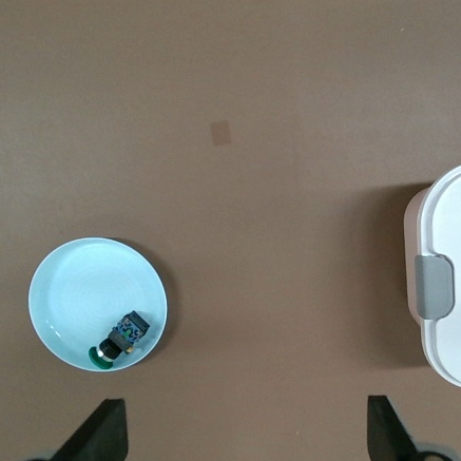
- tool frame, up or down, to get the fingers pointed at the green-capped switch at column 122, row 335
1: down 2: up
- 1
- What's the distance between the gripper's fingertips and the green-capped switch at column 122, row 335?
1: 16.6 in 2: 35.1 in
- 1
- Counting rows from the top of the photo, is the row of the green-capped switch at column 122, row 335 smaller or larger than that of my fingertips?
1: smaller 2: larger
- 1
